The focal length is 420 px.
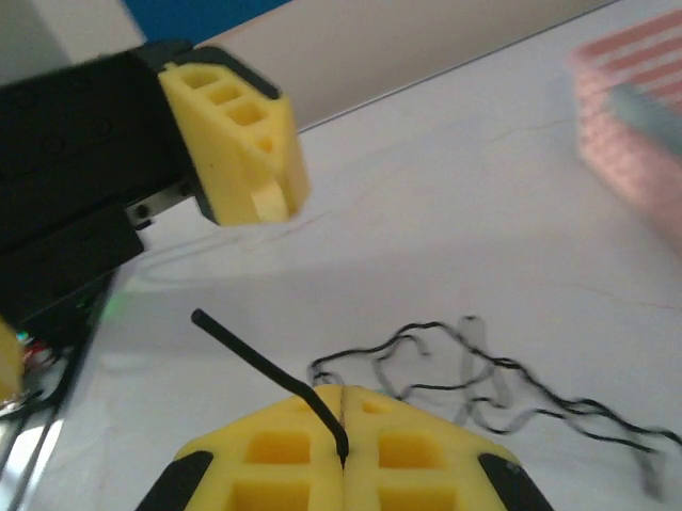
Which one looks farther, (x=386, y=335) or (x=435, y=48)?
(x=435, y=48)

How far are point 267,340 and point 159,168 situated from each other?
170 millimetres

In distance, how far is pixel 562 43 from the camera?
1.529 ft

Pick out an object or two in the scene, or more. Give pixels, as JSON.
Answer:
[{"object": "black cable", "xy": [266, 368]}]

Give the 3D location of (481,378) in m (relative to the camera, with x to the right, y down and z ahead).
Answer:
(0.076, 0.066, 0.225)

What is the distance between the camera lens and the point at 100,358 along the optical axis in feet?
1.147

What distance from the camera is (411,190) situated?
1.207 feet

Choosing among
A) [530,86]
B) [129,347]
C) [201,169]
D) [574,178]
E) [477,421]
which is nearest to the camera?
[201,169]

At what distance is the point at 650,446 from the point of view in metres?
0.178

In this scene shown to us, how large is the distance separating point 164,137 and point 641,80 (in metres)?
0.310

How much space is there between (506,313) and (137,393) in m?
0.263

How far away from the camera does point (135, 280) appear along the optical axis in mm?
422

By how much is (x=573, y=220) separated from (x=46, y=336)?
1.454 feet

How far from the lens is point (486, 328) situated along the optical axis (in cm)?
24.6

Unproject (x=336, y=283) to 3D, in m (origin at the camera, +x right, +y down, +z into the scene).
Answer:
(-0.003, 0.021, 0.317)

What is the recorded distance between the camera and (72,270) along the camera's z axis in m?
0.147

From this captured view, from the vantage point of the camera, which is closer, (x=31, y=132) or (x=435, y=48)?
(x=31, y=132)

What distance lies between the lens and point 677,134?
0.615 feet
